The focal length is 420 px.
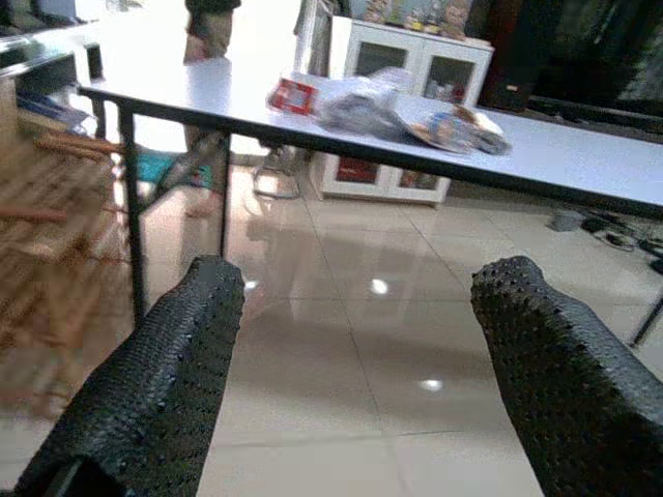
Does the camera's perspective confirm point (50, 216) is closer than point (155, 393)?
No

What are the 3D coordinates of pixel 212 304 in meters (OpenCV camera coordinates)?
(-0.022, 0.011, 0.079)

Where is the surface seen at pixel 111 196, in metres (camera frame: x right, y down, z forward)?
(-0.471, -0.103, 0.903)

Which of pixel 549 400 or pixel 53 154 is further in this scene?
pixel 53 154

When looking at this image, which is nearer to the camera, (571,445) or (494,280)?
(571,445)

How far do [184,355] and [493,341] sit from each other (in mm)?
66

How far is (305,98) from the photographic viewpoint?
703 millimetres

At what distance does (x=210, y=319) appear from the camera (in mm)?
78

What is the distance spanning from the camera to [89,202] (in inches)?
33.36

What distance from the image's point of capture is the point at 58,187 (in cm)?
86.9

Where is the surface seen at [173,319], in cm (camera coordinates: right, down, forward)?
(-2.5, 1.2, 6.7)

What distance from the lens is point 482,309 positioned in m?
0.096

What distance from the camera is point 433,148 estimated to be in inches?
26.40

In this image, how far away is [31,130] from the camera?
110.7cm

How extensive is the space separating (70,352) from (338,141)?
61.8cm

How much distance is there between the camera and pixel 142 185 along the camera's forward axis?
77.4cm

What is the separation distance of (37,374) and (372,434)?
0.771m

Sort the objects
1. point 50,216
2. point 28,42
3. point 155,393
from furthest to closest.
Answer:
point 28,42, point 50,216, point 155,393

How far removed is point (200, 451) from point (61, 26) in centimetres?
150.5

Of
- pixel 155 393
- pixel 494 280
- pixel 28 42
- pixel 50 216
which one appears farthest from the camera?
pixel 28 42

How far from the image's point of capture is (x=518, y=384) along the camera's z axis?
0.084 m

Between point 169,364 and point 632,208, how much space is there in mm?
766

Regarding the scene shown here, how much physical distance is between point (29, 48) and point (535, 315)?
1281 millimetres
